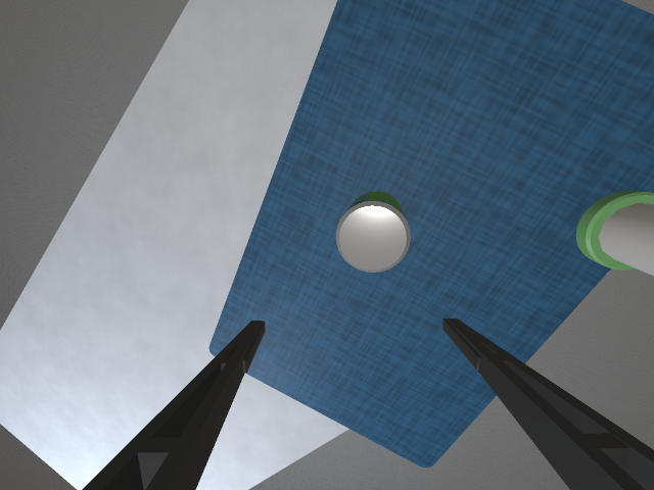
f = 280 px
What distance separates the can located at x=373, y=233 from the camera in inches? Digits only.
10.9

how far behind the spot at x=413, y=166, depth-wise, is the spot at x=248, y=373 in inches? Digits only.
5.7

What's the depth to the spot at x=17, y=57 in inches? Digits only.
48.6

